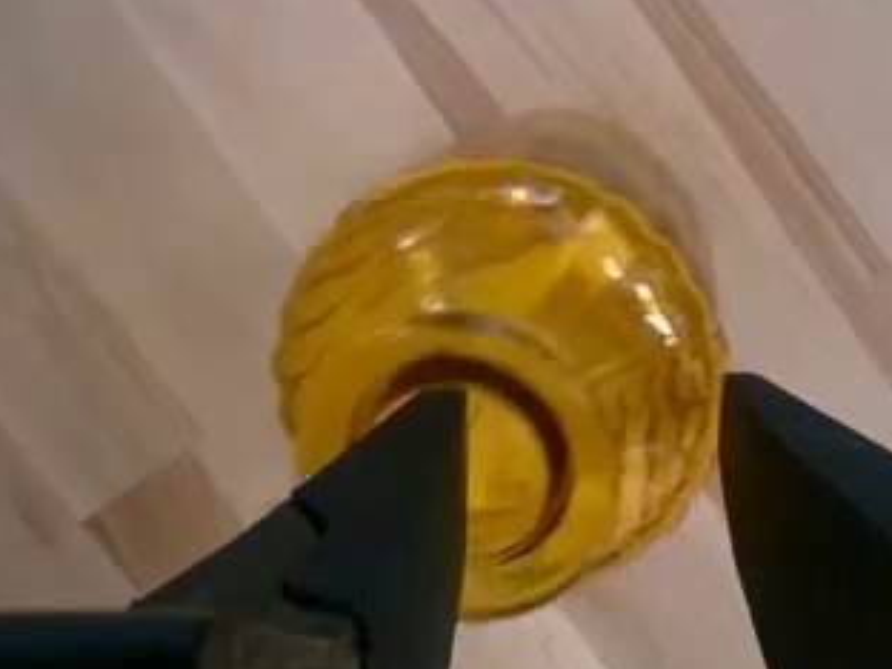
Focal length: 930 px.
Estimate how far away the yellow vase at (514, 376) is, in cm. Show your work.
True size ≈ 5.3 cm
Endpoints: (412, 171), (608, 563)
Size in the image = sqrt((608 - 412)^2 + (563 - 171)^2) = 438 px
Distance from the camera = focal length * true size / size in the image = 930 * 5.3 / 438 = 11.3 cm
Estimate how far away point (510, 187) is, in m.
0.112
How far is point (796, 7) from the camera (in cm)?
17.3
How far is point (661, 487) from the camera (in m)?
0.108
